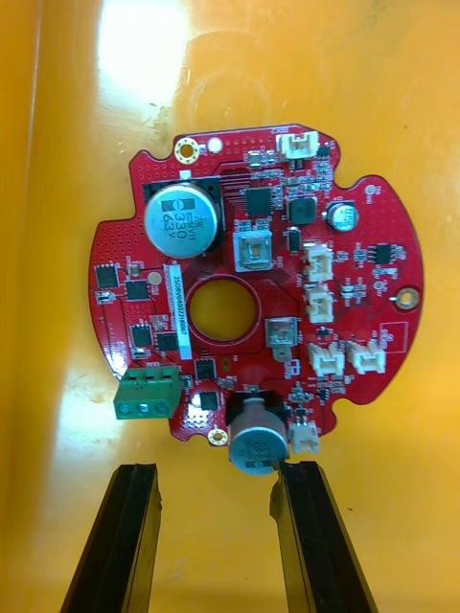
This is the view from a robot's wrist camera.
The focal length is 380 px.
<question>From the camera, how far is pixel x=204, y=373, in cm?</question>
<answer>11.0 centimetres.</answer>
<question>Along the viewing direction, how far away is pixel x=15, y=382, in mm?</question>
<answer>111 millimetres.</answer>
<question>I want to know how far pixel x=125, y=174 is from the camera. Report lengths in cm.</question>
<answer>9.7 centimetres.</answer>
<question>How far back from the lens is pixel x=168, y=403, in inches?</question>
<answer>3.9 inches.</answer>
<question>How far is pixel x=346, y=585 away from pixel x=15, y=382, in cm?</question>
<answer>9.8 centimetres.</answer>
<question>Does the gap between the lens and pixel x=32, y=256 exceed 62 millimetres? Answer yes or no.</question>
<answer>Yes.</answer>
